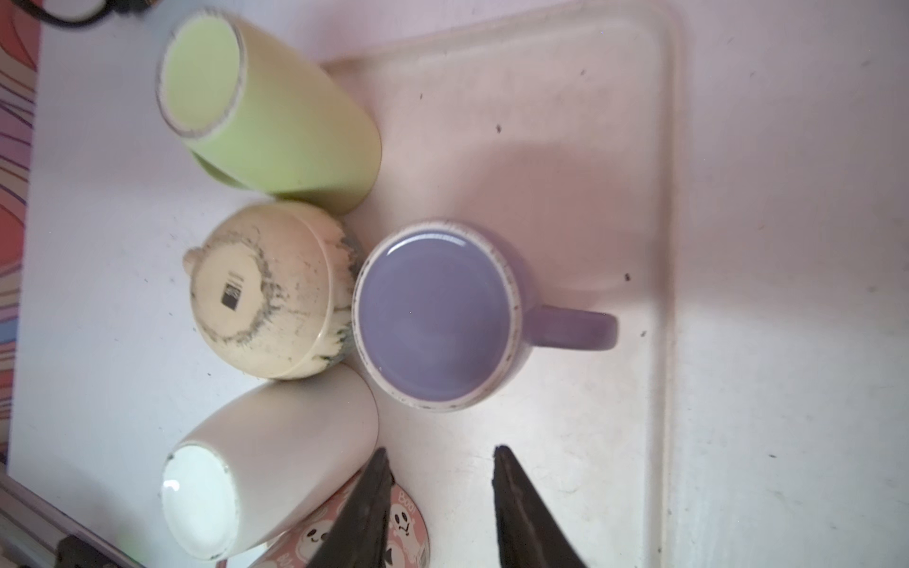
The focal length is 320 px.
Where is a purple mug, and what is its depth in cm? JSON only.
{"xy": [452, 318], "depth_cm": 12.9}
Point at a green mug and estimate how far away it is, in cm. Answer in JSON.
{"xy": [279, 135], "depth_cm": 15.9}
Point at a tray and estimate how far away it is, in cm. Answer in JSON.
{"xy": [522, 111], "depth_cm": 20.1}
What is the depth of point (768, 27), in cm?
16.5
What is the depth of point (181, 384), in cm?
30.4
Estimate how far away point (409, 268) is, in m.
0.14
